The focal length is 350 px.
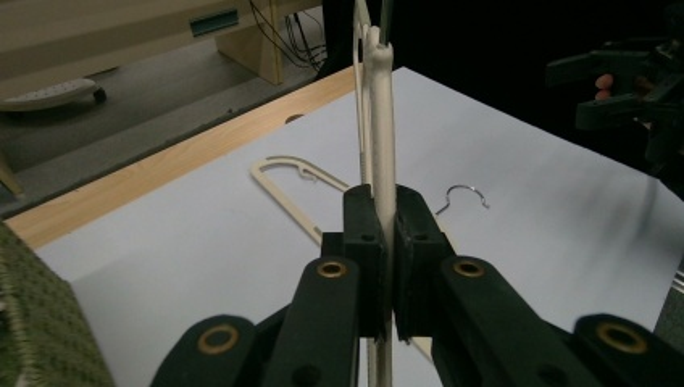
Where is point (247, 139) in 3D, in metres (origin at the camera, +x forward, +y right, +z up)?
(0.547, -0.148, 0.085)

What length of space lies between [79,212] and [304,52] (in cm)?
166.7

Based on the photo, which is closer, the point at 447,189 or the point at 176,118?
the point at 447,189

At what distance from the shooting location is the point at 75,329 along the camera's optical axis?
278 mm

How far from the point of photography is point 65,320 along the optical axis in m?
0.27

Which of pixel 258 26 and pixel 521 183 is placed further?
pixel 258 26

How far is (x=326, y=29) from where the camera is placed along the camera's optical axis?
4.887ft

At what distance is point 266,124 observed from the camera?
57.3 cm

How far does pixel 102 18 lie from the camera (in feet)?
3.79

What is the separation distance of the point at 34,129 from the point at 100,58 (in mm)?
588

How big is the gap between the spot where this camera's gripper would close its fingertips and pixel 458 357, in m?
0.05

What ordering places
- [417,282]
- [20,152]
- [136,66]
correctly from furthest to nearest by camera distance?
1. [136,66]
2. [20,152]
3. [417,282]

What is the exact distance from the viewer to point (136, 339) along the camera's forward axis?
312 mm

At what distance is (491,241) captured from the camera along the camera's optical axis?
39.8 cm

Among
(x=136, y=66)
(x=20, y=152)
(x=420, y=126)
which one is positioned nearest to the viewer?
(x=420, y=126)

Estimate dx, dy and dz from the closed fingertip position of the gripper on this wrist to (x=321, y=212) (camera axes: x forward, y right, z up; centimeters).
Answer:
(30.9, -3.4, -1.5)

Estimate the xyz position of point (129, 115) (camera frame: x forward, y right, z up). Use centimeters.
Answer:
(158.6, -97.0, 35.8)

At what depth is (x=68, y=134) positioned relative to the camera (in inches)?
58.21

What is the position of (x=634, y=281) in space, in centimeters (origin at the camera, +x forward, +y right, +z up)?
(36.2, 30.5, -9.2)

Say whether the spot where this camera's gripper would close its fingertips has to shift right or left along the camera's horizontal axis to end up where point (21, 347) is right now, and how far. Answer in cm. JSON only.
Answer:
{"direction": "left", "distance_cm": 18.6}

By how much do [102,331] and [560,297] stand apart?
0.44m

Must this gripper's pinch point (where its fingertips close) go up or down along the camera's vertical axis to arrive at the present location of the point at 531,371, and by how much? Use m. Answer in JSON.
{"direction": "down", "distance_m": 0.016}

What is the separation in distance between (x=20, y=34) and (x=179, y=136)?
0.57 m

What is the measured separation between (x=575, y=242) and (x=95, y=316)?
505 mm

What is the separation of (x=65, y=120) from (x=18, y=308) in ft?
5.71

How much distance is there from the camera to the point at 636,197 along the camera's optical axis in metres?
0.45
